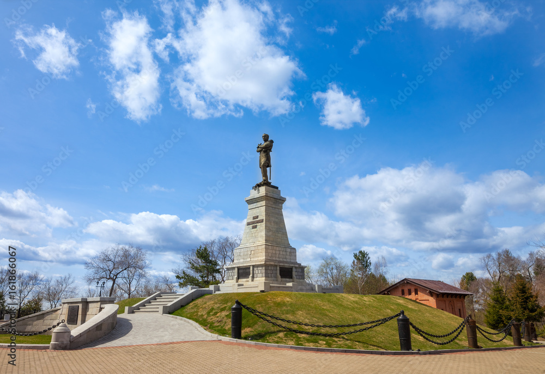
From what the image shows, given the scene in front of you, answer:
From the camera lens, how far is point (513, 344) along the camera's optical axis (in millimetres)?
17109

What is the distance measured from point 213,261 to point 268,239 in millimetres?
19088

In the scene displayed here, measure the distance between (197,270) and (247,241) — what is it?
18.1m

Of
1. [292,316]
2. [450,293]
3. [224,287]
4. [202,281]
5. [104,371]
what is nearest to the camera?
[104,371]

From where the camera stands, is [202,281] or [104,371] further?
[202,281]

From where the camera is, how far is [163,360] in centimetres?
945

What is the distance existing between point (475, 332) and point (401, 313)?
15.7 ft

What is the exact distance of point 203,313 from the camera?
17.4 metres

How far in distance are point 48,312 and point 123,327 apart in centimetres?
640

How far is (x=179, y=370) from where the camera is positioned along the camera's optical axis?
8367 millimetres

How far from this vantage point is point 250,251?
73.7 ft

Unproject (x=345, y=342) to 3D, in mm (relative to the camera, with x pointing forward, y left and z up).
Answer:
(12609, -2714, -5814)

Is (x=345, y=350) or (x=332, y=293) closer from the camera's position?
(x=345, y=350)

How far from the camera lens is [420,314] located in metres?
18.5

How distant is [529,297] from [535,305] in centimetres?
74

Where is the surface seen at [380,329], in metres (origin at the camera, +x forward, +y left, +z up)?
(14.56, -4.64, -6.13)

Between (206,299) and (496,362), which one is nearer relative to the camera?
(496,362)

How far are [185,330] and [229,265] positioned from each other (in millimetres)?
8606

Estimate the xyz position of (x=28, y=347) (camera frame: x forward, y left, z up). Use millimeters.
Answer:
(10805, 7795, -5139)

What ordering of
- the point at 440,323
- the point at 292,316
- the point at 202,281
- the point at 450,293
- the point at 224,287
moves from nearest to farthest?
the point at 292,316 < the point at 440,323 < the point at 224,287 < the point at 450,293 < the point at 202,281

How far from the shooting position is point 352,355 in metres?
11.1

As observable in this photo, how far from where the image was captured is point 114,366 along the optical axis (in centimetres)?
866

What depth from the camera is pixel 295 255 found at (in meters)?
23.4
